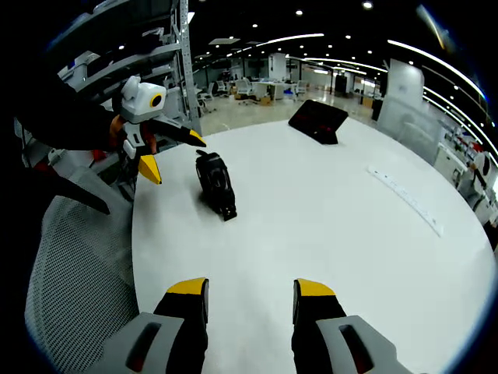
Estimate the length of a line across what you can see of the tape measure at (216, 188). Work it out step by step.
Actual size ≈ 12.3 cm
Edge pixels: (206, 152), (226, 220)
Size in pixels = √((226 - 206)² + (220 - 152)²) = 71 px
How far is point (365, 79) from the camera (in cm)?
346.6
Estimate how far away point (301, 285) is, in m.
0.090
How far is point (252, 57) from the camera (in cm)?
439.3
